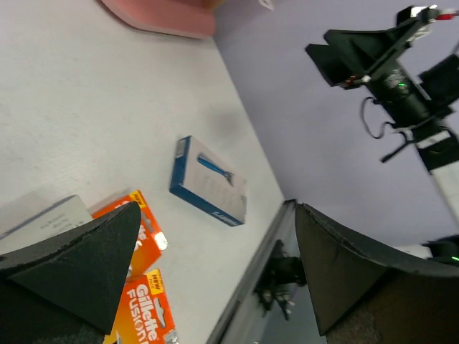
[request] Determine which is closer to the fingertips between the small orange Gillette box @ (x=144, y=322) and the blue box @ (x=204, y=182).
[reply] the small orange Gillette box
